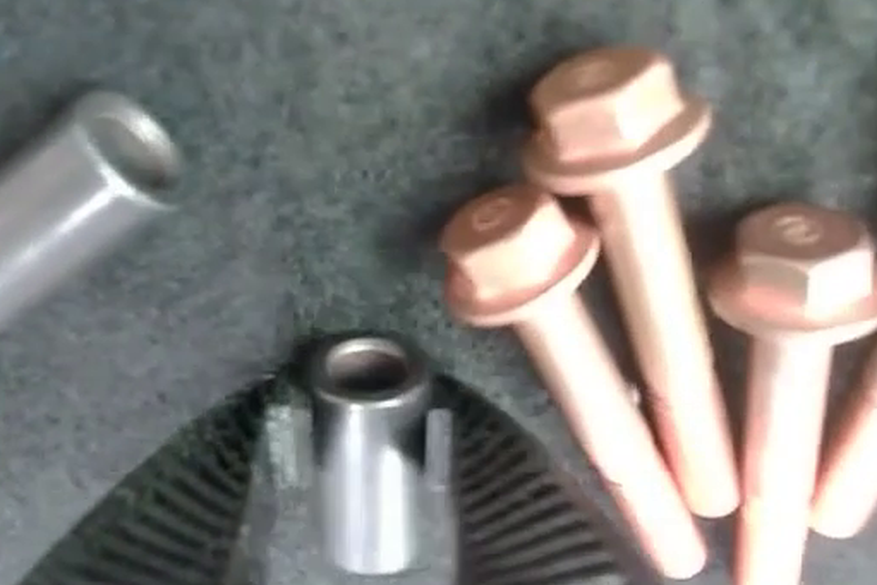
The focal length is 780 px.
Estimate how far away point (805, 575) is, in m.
0.167
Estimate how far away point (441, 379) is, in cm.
13.8
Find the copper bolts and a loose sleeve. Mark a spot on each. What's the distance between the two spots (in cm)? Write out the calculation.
Copper bolts: at (618, 117), depth: about 10.6 cm
Loose sleeve: at (45, 211), depth: about 11.9 cm
Difference in the image plane: about 8.4 cm
Depth difference = 11.9 - 10.6 = 1.3 cm
Distance = sqrt(difference in the image plane^2 + depth difference^2) = sqrt(8.4^2 + 1.3^2) = 8.5 cm
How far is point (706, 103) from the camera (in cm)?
10.8
